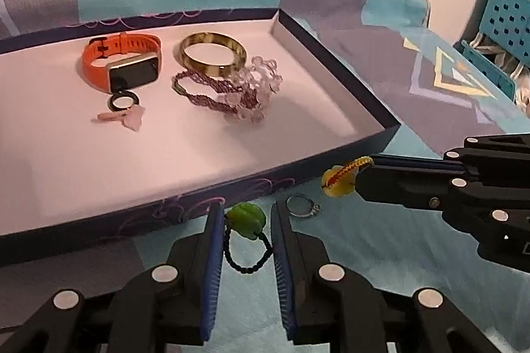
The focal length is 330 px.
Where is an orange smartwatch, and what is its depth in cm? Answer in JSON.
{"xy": [133, 72], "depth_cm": 23.0}
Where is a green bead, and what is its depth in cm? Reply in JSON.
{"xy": [248, 220], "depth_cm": 12.2}
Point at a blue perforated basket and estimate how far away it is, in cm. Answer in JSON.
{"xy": [515, 21], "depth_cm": 59.8}
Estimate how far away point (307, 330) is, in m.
0.066
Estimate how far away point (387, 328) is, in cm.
6.3
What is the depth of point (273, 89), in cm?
26.9
